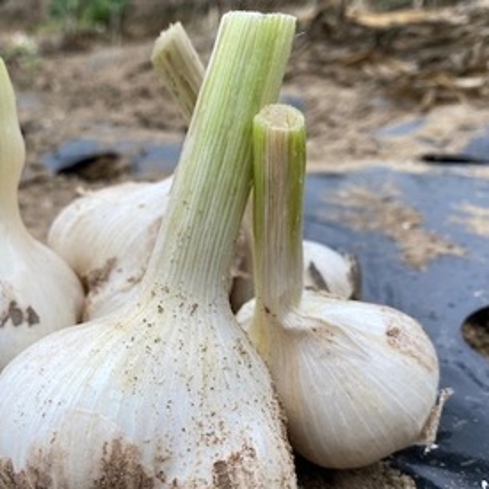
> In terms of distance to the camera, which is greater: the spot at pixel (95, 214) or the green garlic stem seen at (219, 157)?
The spot at pixel (95, 214)
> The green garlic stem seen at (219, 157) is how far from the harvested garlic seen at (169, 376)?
1.7 inches
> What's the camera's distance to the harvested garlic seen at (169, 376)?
9.1 inches
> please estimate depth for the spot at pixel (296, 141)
9.0 inches
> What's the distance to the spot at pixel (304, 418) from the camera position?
9.7 inches
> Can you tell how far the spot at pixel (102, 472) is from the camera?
8.9 inches
